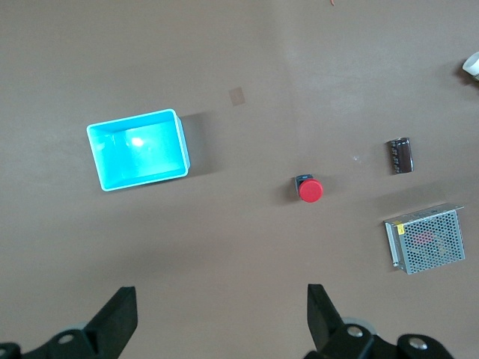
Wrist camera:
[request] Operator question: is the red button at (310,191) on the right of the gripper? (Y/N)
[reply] Y.
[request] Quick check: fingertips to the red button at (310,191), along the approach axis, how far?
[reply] Around 31.8 cm.
